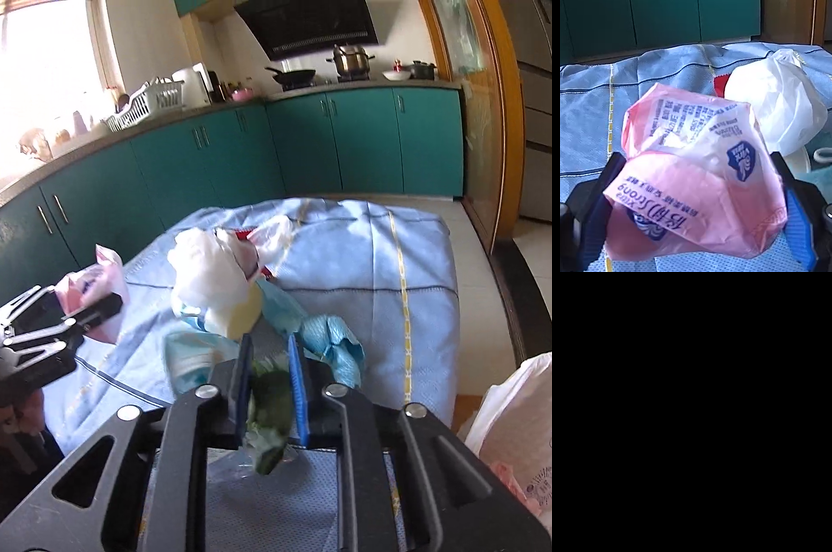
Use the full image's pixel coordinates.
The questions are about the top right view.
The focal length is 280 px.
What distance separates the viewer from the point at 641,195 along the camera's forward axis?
0.08m

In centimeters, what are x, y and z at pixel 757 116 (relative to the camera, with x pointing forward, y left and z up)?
(17.8, -4.0, 1.2)

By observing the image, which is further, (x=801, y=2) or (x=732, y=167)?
(x=801, y=2)

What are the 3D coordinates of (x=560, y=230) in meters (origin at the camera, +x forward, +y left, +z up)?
(0.070, 0.038, -0.029)

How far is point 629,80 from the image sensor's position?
40.2 cm

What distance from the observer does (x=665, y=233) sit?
8.7 cm

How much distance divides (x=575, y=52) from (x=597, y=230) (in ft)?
6.05

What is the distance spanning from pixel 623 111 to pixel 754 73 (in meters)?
0.21

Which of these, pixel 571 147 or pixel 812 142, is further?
pixel 571 147

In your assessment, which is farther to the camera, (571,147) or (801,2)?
(801,2)

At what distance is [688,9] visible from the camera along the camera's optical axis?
161.9 cm

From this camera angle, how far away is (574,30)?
156.9 centimetres

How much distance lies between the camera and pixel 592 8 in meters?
1.50

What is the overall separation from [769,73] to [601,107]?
0.818 feet

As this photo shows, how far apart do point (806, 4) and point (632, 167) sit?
136.6 centimetres

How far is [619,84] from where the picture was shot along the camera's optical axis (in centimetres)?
39.4

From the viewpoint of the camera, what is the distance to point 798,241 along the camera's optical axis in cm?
8.0
